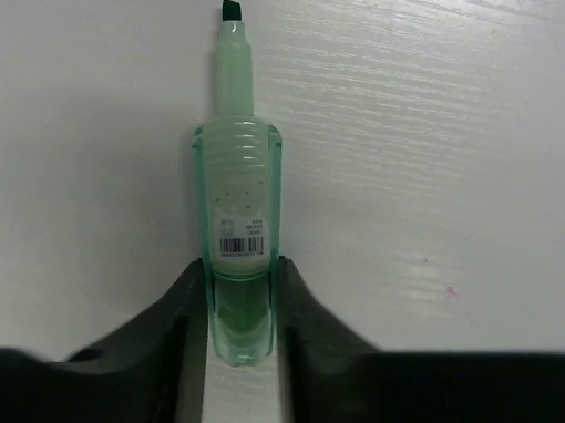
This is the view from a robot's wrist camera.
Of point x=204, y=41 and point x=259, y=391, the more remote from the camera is point x=259, y=391.
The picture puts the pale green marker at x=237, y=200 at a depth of 5 inches.
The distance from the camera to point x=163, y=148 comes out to 5 inches.
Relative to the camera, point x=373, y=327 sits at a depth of 6 inches.
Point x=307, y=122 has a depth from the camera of 5 inches.
